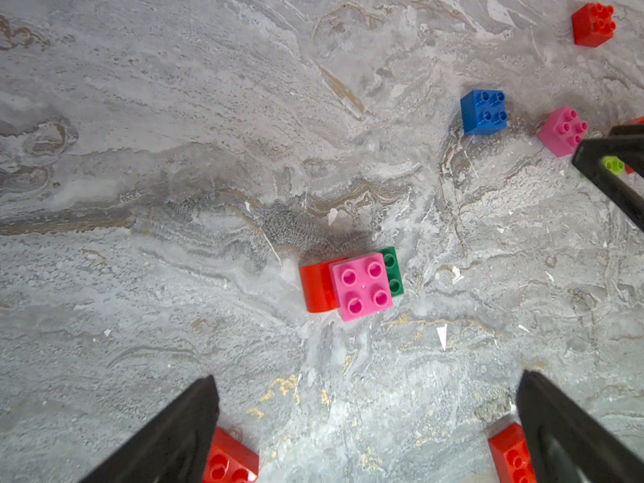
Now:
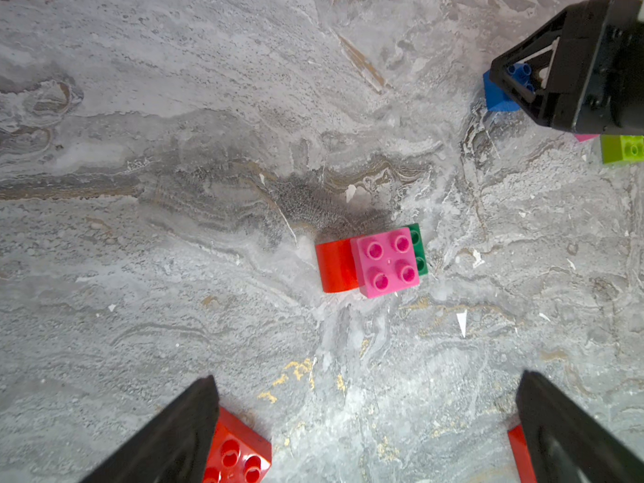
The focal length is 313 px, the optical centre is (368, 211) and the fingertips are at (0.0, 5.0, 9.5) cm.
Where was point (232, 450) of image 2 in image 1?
[220, 464]
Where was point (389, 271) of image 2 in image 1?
[364, 296]
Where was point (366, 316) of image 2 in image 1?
[348, 333]
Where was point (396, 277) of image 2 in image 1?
[370, 301]
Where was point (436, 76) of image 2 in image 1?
[414, 101]
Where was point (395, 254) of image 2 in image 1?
[368, 279]
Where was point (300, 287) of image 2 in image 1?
[285, 307]
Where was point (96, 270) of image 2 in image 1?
[92, 298]
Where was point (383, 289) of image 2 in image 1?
[357, 313]
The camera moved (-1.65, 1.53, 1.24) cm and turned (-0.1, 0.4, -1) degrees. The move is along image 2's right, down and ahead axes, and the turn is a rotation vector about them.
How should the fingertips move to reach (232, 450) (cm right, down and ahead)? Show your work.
Match in image 1: (220, 464)
Lens distortion: small
With the camera's turn undone = (220, 464) rotated by (0.1, -0.4, 1) degrees = (213, 461)
Parallax in x = 213 - 232 = -19 px
Pixels from centre = 213 - 368 = -155 px
Depth = (focal length * move right - pixels from centre * move ahead) / parallax = (313 * (-1.65) - (-155) * 1.24) / (-19) = (-516.45 - (-192.2)) / (-19) = -324.25 / (-19) = 17.1 cm
Right of the camera: about -7.4 cm
Down from the camera: about 12.3 cm
Offset = (right, down, depth) - fingertips = (-7.4, 12.3, 17.1) - (0.0, 5.0, 9.5) = (-7.4, 7.3, 7.6) cm
If I closed now, would that point be between the fingertips? no
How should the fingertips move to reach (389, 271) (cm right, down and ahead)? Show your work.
Match in image 1: (364, 296)
Lens distortion: small
With the camera's turn undone = (364, 296) rotated by (0.1, -0.4, 1) degrees = (360, 295)
Parallax in x = 360 - 389 = -29 px
Pixels from centre = 360 - 368 = -8 px
Depth = (focal length * move right - pixels from centre * move ahead) / parallax = (313 * (-1.65) - (-8) * 1.24) / (-29) = (-516.45 - (-9.92)) / (-29) = -506.53 / (-29) = 17.5 cm
Right of the camera = (x - centre x) * depth / focal length = (389 - 368) * 17.5 / 313 = 1.2 cm
Down from the camera = (y - centre y) * depth / focal length = (271 - 211) * 17.5 / 313 = 3.4 cm
Offset = (right, down, depth) - fingertips = (1.2, 3.4, 17.5) - (0.0, 5.0, 9.5) = (1.2, -1.6, 8.0) cm
If I closed now, would that point be between the fingertips? no
